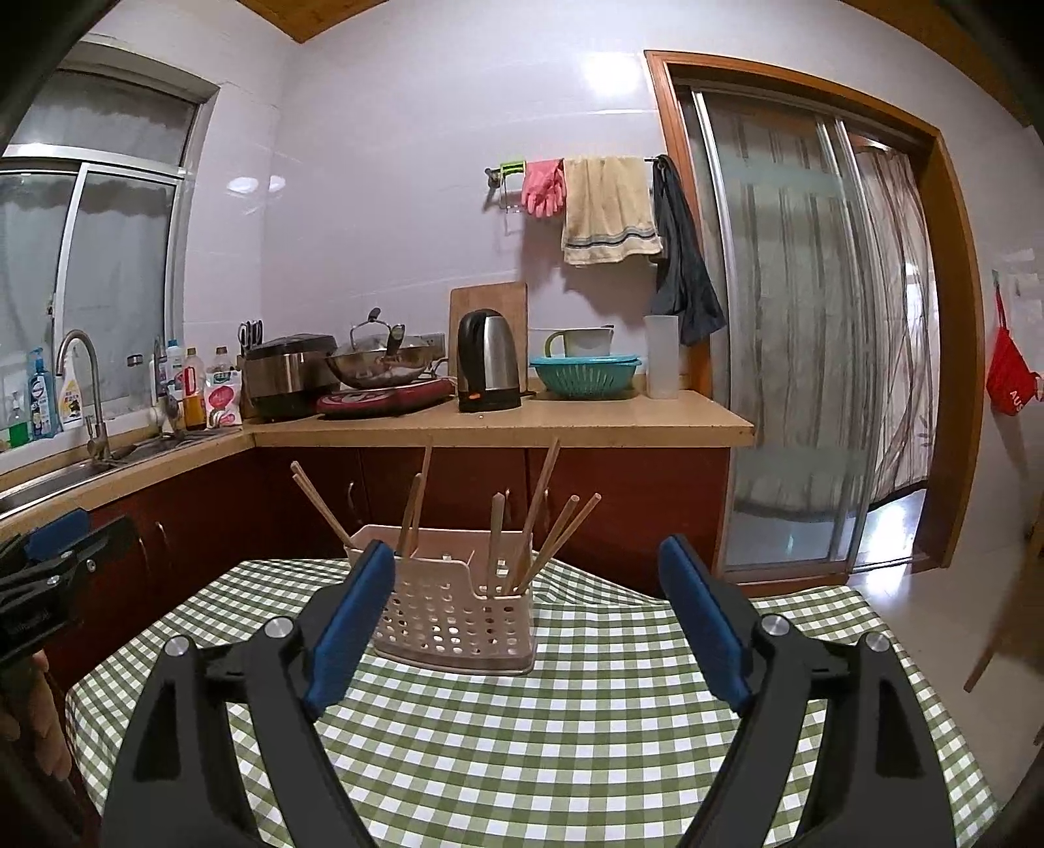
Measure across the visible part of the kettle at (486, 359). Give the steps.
Real size ≈ 13.5 cm
Edges: (457, 362), (515, 357)
Size in the image = sqrt((515 - 457)^2 + (362 - 357)^2) = 58 px
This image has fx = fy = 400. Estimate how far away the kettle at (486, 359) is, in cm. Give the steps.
Distance from the camera = focal length * real size / size in the image = 400 * 13.5 / 58 = 93.1 cm
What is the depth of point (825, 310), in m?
1.214
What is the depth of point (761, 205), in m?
1.189
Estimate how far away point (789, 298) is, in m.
1.251
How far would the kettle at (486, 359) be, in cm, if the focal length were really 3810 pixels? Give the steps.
Distance from the camera = focal length * real size / size in the image = 3810 * 13.5 / 58 = 886.8 cm
